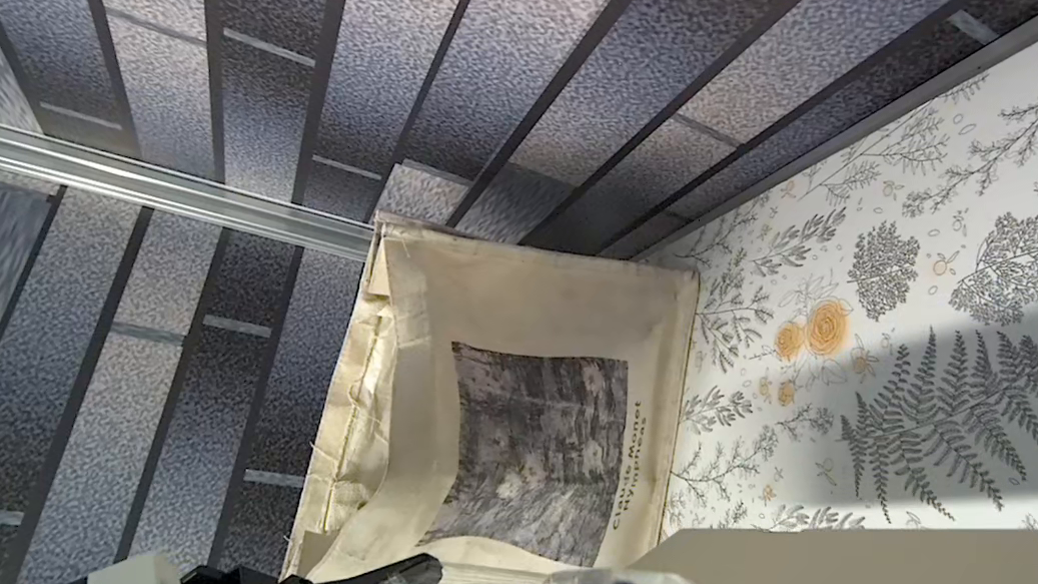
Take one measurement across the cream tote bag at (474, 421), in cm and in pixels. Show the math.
Physical size ≈ 33.4 cm
Edge pixels: (327, 395), (671, 456)
Apparent size = sqrt((671 - 327)^2 + (456 - 395)^2) = 349 px
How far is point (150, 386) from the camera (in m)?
0.74
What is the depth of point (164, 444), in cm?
73.5
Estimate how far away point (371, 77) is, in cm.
58.5
